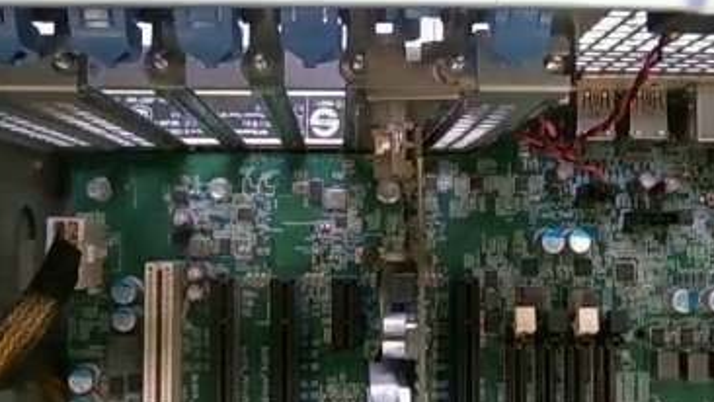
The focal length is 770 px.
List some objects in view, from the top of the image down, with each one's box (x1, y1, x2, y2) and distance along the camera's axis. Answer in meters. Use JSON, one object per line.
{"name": "blue plastic clip", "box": [68, 8, 142, 66], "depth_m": 0.147}
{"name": "blue plastic clip", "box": [174, 8, 242, 68], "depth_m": 0.148}
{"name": "blue plastic clip", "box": [281, 8, 343, 68], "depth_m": 0.149}
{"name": "blue plastic clip", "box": [490, 8, 552, 64], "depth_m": 0.149}
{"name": "red wire", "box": [521, 33, 673, 180], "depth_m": 0.260}
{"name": "black memory slot", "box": [330, 277, 363, 355], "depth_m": 0.264}

